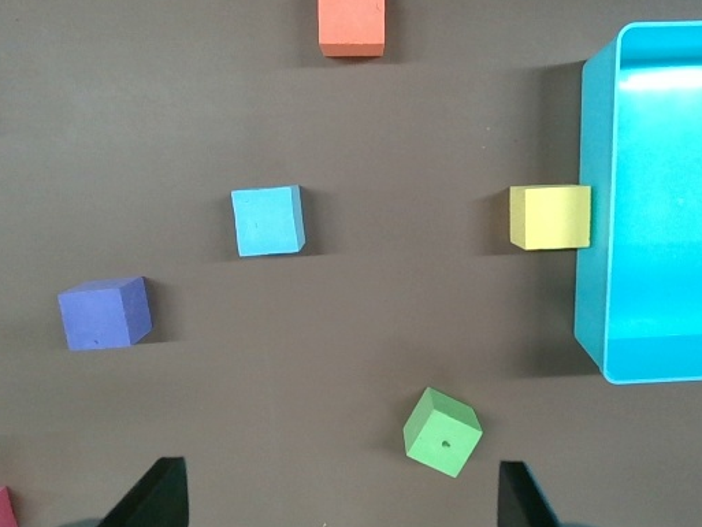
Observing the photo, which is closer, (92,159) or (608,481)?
(92,159)

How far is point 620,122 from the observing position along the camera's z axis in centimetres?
53.8

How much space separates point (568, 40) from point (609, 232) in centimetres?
20.8

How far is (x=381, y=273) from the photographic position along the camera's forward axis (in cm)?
57.8

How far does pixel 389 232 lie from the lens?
570 millimetres

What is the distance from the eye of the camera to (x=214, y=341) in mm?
598

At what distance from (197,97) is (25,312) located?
30.5 cm

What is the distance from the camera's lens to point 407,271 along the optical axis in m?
0.577

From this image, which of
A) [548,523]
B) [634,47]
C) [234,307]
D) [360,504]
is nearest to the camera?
[548,523]

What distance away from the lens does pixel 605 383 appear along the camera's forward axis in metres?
0.591

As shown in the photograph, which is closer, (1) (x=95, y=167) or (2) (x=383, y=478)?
(1) (x=95, y=167)

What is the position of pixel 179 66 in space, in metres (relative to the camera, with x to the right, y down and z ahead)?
(-0.171, -0.198, 0.548)

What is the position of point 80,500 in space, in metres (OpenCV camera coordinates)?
(-0.323, 0.283, 0.639)

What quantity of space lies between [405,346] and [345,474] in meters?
0.174

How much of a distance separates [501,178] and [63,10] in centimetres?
47.0

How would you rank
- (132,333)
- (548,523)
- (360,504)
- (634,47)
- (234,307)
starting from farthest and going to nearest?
(360,504)
(234,307)
(132,333)
(634,47)
(548,523)

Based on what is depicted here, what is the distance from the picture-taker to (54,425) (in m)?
0.623

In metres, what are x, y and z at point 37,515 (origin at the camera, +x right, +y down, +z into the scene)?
(-0.376, 0.303, 0.644)

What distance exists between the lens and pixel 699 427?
0.597 m

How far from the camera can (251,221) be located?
0.515m

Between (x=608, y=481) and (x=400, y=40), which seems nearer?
(x=400, y=40)

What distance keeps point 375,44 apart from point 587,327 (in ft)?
1.148

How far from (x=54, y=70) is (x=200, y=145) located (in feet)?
0.525
